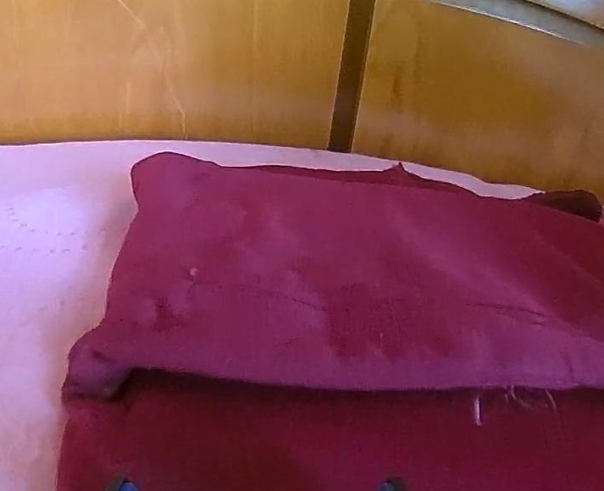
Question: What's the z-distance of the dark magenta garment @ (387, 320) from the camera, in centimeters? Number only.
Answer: 17.4

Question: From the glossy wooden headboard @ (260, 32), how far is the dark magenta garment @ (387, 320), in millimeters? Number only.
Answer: 305

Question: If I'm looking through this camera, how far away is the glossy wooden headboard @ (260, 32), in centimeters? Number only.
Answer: 39.8

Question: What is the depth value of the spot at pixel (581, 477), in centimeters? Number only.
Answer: 14.3

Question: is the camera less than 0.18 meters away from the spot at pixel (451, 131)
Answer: No

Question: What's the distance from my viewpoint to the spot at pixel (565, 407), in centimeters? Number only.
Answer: 16.7

